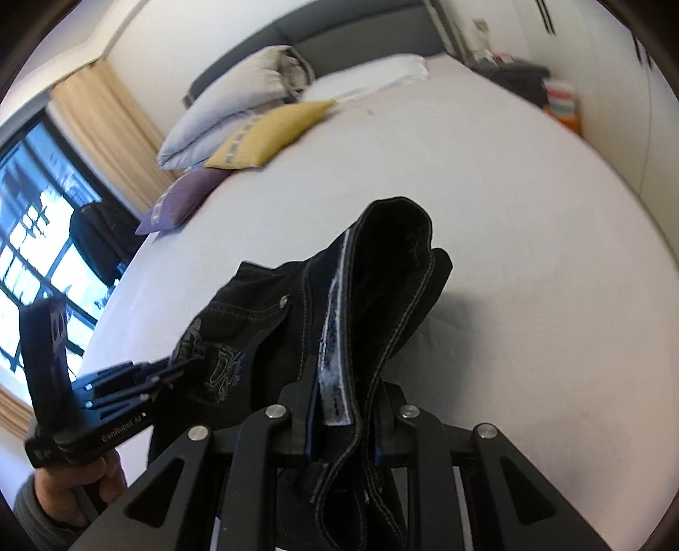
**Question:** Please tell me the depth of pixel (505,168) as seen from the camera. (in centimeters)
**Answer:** 28.6 centimeters

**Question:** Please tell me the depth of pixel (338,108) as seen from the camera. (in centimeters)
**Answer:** 86.6 centimeters

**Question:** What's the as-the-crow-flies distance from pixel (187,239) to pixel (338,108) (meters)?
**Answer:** 0.753 meters

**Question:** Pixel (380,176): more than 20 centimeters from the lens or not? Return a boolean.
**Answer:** true

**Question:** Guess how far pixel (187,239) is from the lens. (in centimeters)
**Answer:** 62.7 centimeters

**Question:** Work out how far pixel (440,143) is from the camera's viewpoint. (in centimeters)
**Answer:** 39.2 centimeters

